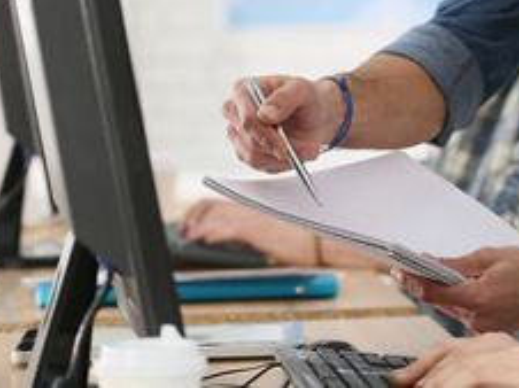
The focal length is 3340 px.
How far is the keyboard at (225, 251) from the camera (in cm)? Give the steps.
Endpoints: (167, 237), (270, 264)
Real span ~ 11.1 cm
Apparent span = sqrt((270 - 167)**2 + (264 - 237)**2) = 106 px
Distance = focal length * real span / apparent span = 3340 * 11.1 / 106 = 349.8 cm
